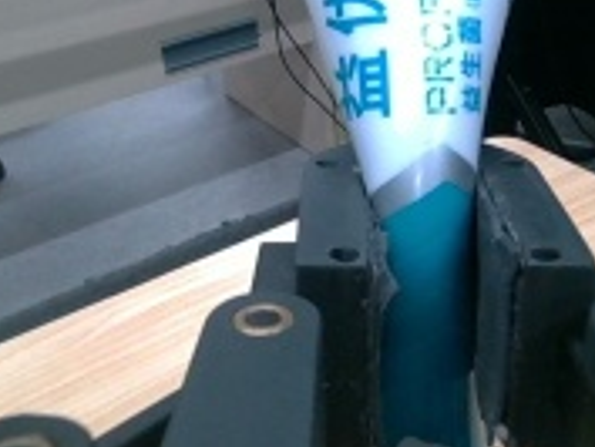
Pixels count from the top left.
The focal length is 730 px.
Pixel (206, 149) is how far from the camera, in mm?

1889

hey which is further back, pixel (183, 277) or pixel (310, 364)

pixel (183, 277)

Straight-line distance, pixel (361, 102) to pixel (72, 146), in mm?

1986

Depth-wise, pixel (78, 411) or pixel (72, 146): which comes first?

pixel (78, 411)

Give me the depth of pixel (304, 156). In mm, please.

1814

Depth estimate for pixel (361, 102), please. In mm, please.

90

Work out how far pixel (78, 411) is from pixel (310, 364). In mm, please.

354

